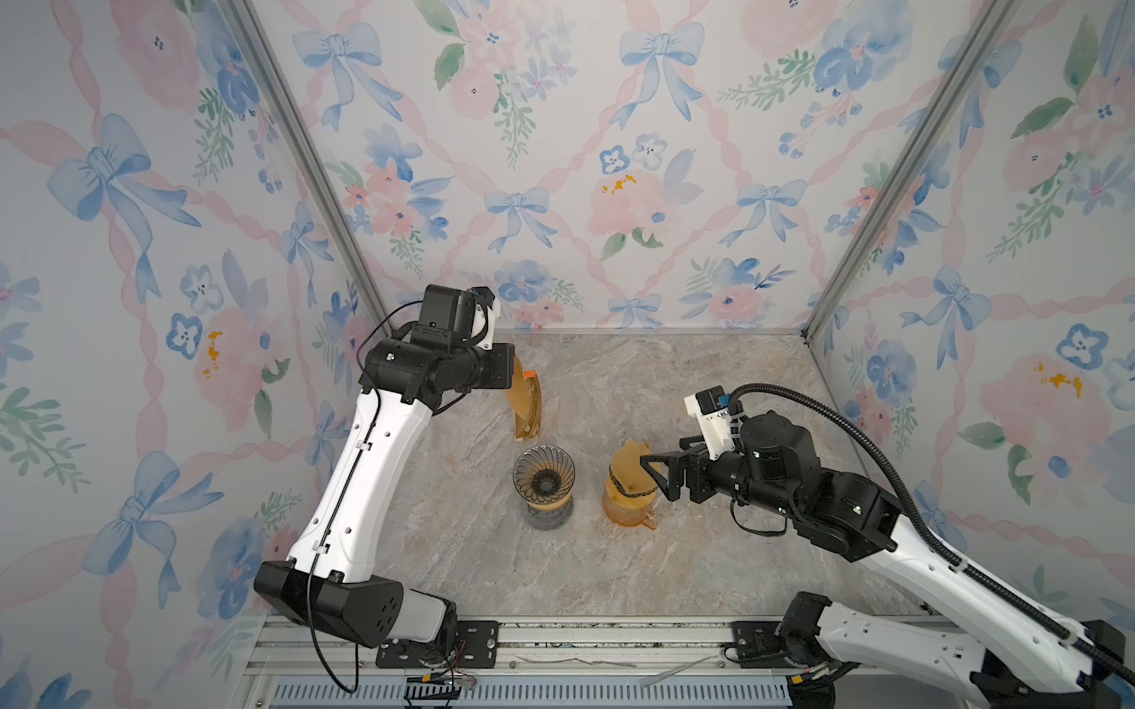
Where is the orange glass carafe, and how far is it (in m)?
(632, 516), 0.906 m
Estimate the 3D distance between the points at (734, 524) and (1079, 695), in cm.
31.2
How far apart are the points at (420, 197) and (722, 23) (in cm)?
66.8
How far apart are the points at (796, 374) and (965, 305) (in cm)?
40.9
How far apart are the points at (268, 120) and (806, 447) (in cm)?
102.4
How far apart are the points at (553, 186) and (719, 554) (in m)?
0.84
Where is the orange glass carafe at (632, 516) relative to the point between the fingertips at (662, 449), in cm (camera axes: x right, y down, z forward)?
-1.7, 17.4, 22.6
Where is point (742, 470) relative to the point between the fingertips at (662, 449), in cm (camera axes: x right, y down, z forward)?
7.5, 0.5, -12.5
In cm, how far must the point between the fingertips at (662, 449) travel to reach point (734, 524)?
15.0
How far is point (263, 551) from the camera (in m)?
0.77
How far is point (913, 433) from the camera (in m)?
0.91
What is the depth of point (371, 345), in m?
1.21
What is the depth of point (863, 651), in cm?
58.1
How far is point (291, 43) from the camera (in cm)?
76.1
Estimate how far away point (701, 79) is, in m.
0.82
